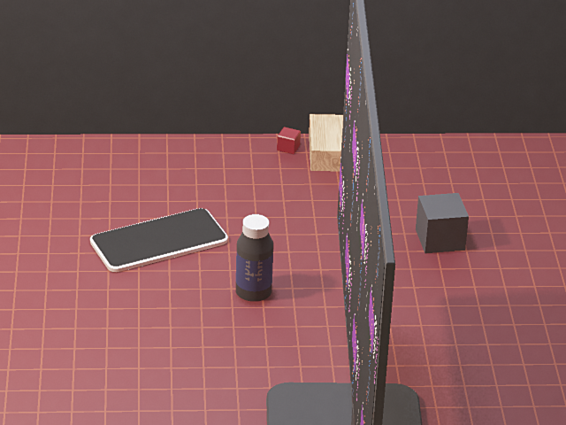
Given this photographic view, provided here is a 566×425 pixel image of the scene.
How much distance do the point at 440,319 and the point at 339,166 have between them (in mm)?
326

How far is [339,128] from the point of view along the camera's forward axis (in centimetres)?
263.2

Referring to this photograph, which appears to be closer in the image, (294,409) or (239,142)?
(294,409)

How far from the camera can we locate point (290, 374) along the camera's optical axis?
89.25 inches

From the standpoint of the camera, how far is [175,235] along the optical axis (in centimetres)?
246.4

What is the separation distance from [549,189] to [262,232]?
0.456 m

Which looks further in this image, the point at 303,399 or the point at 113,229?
the point at 113,229

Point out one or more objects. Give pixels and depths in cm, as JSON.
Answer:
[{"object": "bottle", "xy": [255, 259], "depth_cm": 233.9}]

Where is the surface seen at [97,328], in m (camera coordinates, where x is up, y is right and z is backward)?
(-0.134, -0.215, -2.323)

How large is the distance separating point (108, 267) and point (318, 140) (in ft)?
1.183

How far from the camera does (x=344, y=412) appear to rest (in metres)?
2.201

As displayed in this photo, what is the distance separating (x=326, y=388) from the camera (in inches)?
87.93

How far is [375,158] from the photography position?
1.814 metres

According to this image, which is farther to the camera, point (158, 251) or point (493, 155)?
point (493, 155)

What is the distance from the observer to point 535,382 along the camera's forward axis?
7.445 feet

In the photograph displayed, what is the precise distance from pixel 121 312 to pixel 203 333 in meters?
0.104

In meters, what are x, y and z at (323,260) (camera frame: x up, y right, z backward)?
(-0.059, 0.049, -2.445)

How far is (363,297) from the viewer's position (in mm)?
1902
